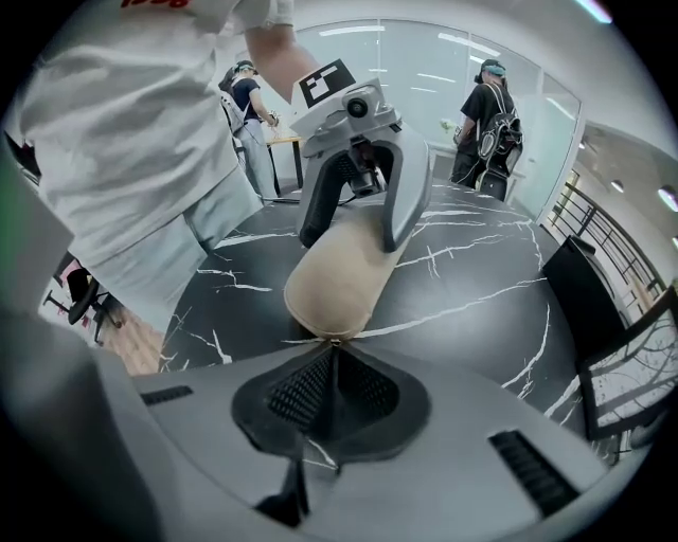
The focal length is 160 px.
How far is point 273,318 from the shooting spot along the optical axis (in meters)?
0.14

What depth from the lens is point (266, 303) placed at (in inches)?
5.92

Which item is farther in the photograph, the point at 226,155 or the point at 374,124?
the point at 226,155

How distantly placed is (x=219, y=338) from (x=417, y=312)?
18.8 centimetres

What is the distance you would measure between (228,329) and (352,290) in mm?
126

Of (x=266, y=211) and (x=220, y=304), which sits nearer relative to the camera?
(x=220, y=304)

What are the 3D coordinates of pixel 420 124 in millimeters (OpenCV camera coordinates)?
(1026, -1732, 1470)

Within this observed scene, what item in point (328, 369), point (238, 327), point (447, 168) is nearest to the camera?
point (328, 369)

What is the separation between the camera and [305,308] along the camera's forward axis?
0.350ft

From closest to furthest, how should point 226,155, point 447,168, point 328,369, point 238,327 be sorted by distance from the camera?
1. point 328,369
2. point 238,327
3. point 226,155
4. point 447,168

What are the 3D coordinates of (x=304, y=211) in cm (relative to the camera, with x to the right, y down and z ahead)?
(-2.8, -4.6, 13.3)

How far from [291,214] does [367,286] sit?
0.22 m

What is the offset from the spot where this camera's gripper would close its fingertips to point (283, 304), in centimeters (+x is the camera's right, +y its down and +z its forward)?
(-4.6, -1.4, 4.3)

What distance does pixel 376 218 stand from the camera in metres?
0.13

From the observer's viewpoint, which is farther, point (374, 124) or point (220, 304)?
point (220, 304)

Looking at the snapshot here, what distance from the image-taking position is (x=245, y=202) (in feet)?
0.95

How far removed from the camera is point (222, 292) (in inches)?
6.32

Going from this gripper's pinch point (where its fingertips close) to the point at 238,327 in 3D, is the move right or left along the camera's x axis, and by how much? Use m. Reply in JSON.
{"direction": "left", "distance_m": 0.086}

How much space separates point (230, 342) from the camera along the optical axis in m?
0.12

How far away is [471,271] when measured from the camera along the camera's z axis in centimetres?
16.5

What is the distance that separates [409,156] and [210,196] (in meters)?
0.32

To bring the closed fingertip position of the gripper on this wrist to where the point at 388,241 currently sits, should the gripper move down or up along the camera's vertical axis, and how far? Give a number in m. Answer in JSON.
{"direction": "up", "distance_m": 0.068}

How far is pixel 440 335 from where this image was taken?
0.12m

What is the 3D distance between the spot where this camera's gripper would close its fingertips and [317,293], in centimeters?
3.4

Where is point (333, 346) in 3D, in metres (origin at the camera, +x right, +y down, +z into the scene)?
(-0.003, 0.058, 0.104)

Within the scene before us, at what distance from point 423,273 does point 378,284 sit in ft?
0.29
